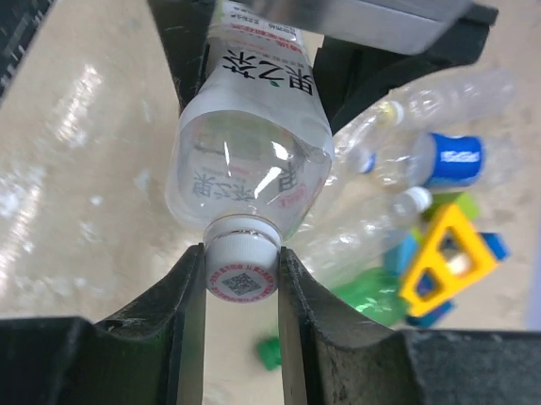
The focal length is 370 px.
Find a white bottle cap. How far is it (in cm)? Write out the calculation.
Pixel: (420, 195)
Endpoints: (413, 187), (429, 207)
Span in the image = sqrt((429 - 413)^2 + (207 - 187)^2) = 26 px
Real span ≈ 2.8 cm
Distance = focal length * real span / span in the image = 370 * 2.8 / 26 = 39.8 cm
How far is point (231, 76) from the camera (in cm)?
15.9
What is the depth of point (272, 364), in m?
0.361
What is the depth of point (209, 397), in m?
0.363
